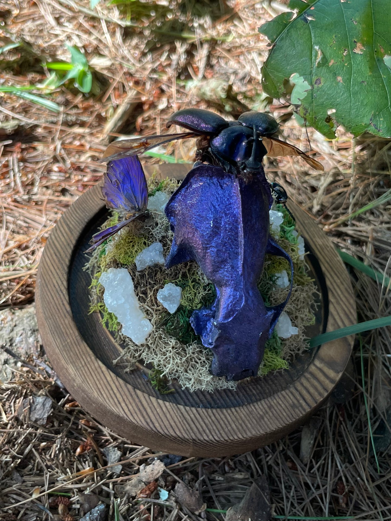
Do you know how wide the round wooden bowl is?
Answer:
13.6 cm
Could you estimate how far the round wooden bowl is from the camera?
Answer:
24.5 cm
What size is the white quartz crystal near column 125, row 304 along its longest edge?
Answer:
3.7 cm
Camera-to-white quartz crystal near column 125, row 304 range?
Answer:
25.2 cm
What distance separates the green grass blade near column 367, row 406 from the camera?
Answer:
29.2 cm
